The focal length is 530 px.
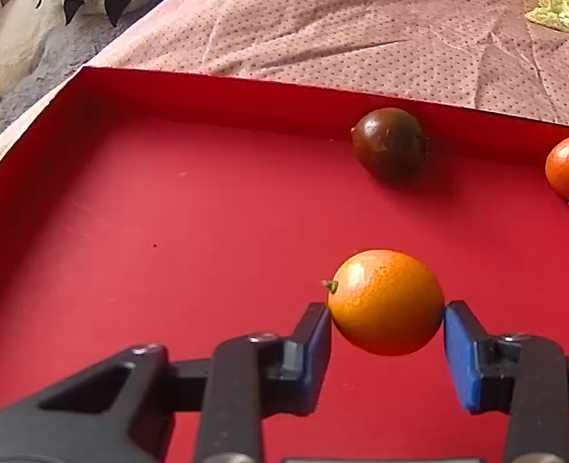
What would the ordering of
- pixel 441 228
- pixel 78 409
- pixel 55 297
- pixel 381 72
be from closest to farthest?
1. pixel 78 409
2. pixel 55 297
3. pixel 441 228
4. pixel 381 72

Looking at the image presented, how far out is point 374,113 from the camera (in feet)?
0.91

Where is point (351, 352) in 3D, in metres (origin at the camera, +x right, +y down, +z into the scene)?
(0.027, 0.051, 0.218)

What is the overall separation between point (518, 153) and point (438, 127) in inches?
2.05

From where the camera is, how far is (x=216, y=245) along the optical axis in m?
0.26

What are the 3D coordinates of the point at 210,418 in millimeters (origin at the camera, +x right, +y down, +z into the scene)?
(-12, 29, 79)

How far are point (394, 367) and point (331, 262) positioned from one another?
0.199 feet

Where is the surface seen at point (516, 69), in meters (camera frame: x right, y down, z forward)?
(0.171, -0.121, 0.357)

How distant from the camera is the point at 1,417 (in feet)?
0.24

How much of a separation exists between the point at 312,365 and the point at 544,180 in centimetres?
23.5

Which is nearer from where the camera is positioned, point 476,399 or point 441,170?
point 476,399

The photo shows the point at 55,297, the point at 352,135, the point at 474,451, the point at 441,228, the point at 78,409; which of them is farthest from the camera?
the point at 352,135

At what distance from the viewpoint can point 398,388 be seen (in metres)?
0.21

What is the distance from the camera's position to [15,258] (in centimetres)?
24.8

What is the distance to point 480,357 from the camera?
0.10m

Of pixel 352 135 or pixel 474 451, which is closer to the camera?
pixel 474 451

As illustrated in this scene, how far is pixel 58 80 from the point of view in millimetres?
720

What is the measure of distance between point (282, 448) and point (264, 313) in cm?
6.2

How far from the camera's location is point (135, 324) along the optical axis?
8.94 inches

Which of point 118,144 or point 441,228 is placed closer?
point 441,228

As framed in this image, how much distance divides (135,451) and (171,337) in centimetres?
15.8

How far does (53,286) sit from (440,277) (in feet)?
0.61

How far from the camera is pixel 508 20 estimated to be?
40.7cm
